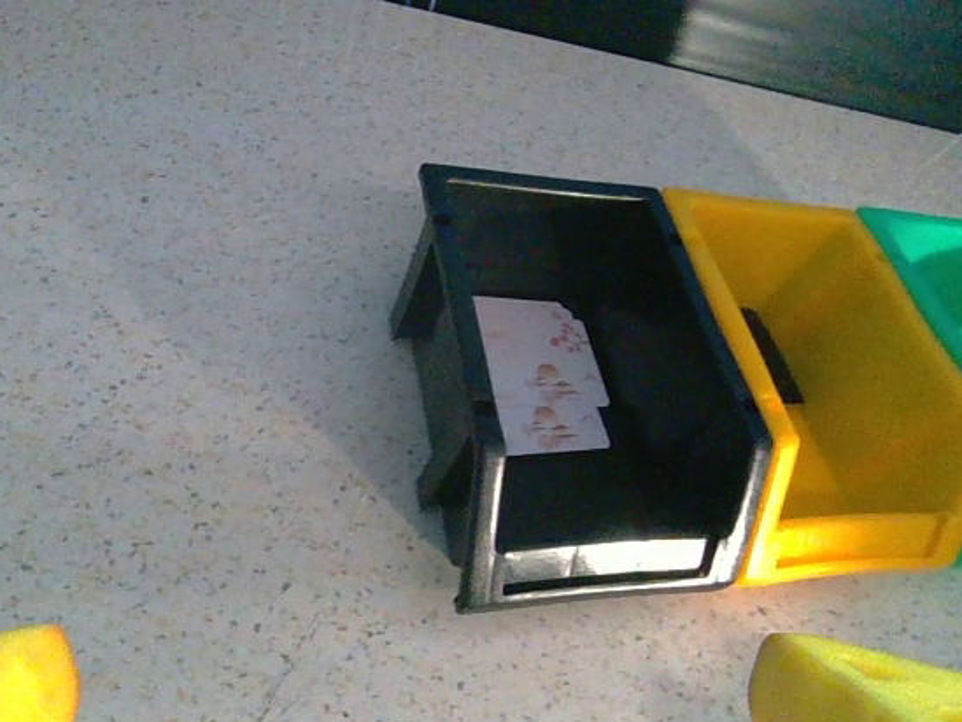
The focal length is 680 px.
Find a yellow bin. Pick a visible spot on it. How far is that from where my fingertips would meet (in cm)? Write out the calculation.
Where the fingertips would meet: pixel (410, 670), depth ≈ 9.3 cm
Yellow bin: pixel (862, 491), depth ≈ 34.8 cm
Ahead = object depth - fingertip depth = 34.8 - 9.3 = 25.5 cm
Right of the fingertips ≈ 23.7 cm
Down from the fingertips ≈ 0.3 cm
Total distance = sqrt(ahead^2 + right^2 + down^2) = sqrt(25.5^2 + 23.7^2 + 0.3^2) = 34.8 cm
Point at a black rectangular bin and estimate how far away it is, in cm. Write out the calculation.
Pixel: (652, 512)
Edge pixels: (561, 180), (600, 592)
Apparent size = sqrt((600 - 561)^2 + (592 - 180)^2) = 414 px
Actual size ≈ 18.1 cm
Distance = focal length * actual size / apparent size = 680 * 18.1 / 414 = 29.7 cm
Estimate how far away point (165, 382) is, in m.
0.301
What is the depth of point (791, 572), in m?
0.286
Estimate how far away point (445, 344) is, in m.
0.283
